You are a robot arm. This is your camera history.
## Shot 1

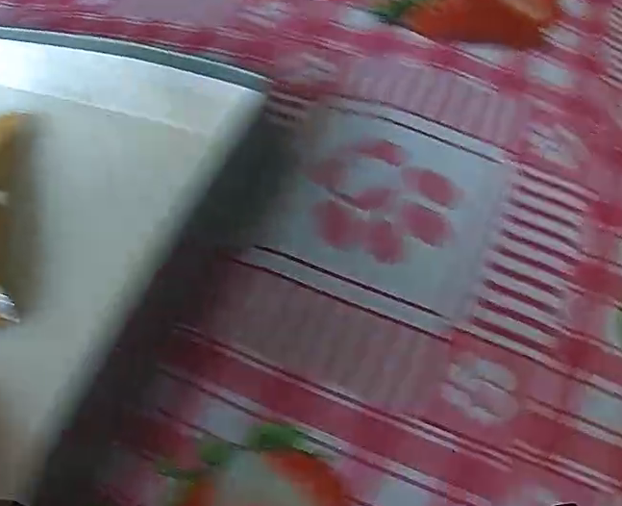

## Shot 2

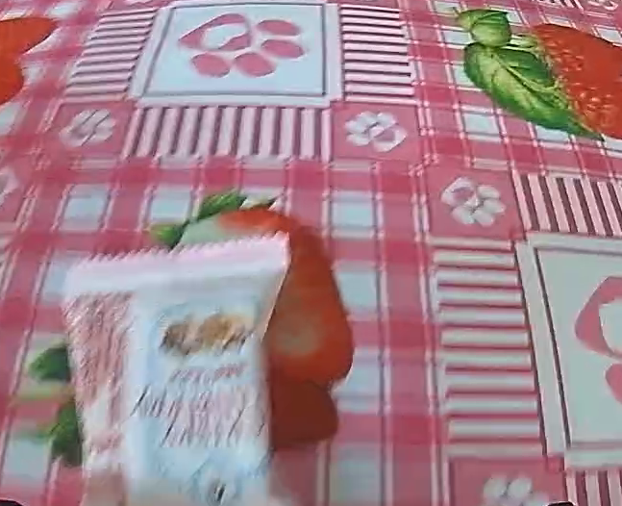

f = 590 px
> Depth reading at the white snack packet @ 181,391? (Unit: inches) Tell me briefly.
About 4.7 inches from the camera.
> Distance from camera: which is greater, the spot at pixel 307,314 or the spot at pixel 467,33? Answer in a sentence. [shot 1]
The more distant is the spot at pixel 467,33.
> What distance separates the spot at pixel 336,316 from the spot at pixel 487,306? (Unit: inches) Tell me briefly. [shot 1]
roughly 1.7 inches
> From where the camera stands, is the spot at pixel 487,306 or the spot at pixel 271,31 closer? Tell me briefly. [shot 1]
the spot at pixel 487,306
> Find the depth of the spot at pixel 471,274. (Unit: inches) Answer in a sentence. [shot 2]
The spot at pixel 471,274 sits about 6.3 inches away.
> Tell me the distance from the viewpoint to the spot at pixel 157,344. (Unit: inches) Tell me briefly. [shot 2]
Approximately 5.0 inches.
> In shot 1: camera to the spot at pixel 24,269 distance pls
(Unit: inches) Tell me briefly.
Around 7.3 inches.
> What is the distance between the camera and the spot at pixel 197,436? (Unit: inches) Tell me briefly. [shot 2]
Approximately 4.5 inches.
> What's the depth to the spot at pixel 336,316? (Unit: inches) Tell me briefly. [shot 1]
Approximately 6.6 inches.
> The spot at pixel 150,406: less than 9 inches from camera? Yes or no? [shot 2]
yes
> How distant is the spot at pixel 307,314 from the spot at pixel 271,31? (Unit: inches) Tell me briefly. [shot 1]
Roughly 5.0 inches in a straight line.
